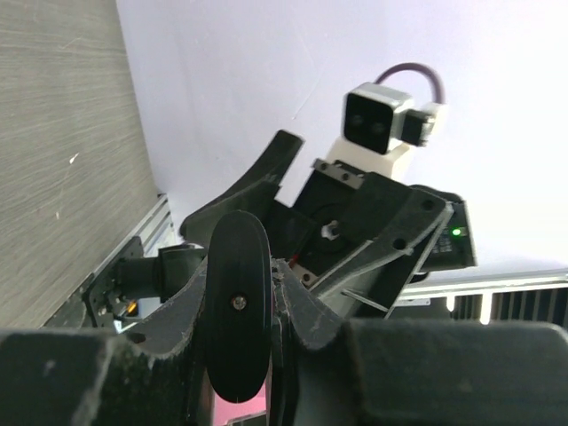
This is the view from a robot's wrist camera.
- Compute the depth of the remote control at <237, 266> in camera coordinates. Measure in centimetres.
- The camera is 9.4 cm from the remote control at <237, 266>.
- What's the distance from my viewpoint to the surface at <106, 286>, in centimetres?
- Around 52.6 cm.
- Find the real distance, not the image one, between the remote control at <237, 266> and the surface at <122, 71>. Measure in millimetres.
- Roughly 707 mm.
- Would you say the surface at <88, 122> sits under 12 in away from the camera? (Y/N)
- N
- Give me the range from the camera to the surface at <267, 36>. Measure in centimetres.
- About 74.0 cm.
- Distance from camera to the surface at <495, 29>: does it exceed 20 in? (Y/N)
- Y
